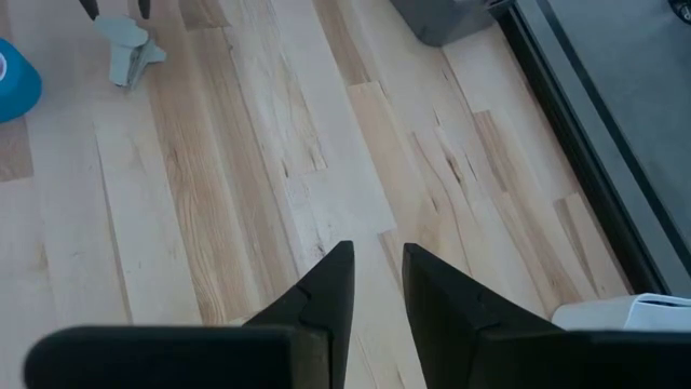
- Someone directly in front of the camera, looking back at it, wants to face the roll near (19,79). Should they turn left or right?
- right
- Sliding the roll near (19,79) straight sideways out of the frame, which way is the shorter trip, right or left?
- left
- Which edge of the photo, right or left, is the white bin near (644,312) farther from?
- left
